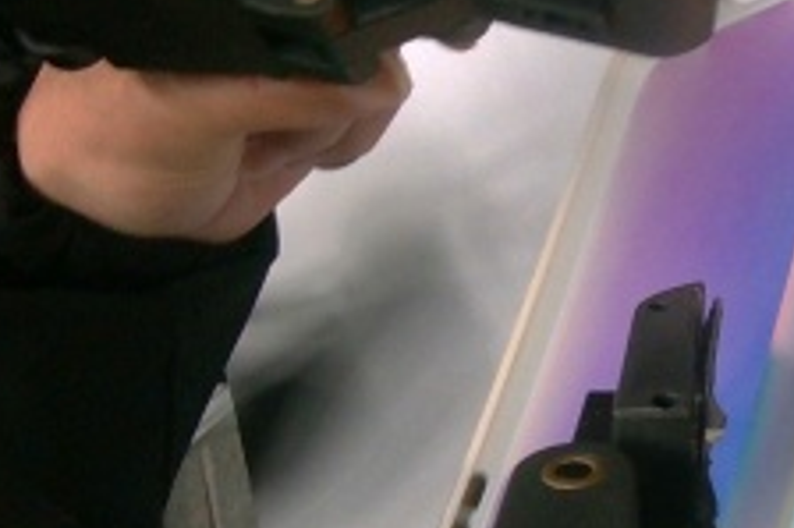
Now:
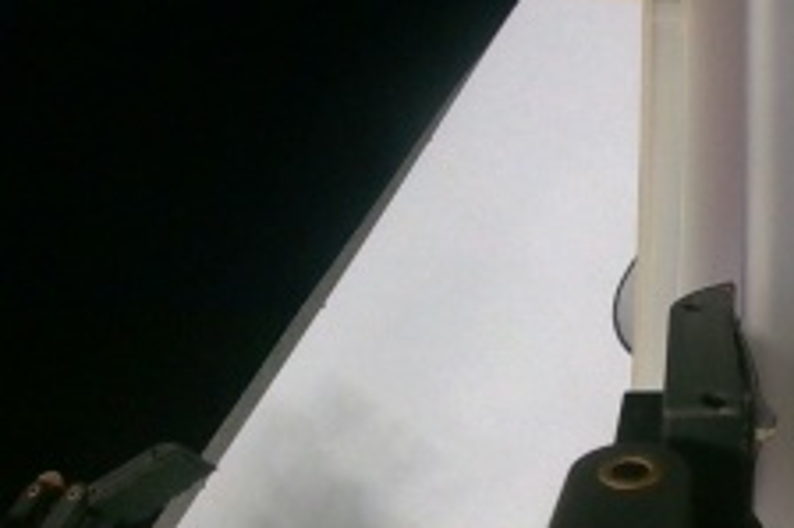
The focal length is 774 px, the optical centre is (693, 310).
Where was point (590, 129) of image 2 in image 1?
out of view
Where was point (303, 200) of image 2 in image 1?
out of view
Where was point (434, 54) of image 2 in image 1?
out of view
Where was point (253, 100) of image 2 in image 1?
out of view
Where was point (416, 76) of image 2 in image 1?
out of view
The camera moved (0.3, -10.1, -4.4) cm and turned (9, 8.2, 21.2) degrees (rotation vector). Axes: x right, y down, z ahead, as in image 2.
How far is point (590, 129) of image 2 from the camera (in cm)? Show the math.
Same point in image 1: out of view, so can't triangulate
Estimated depth ≈ 43.4 cm
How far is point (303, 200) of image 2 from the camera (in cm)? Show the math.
Same point in image 1: out of view, so can't triangulate
Estimated depth ≈ 93.0 cm
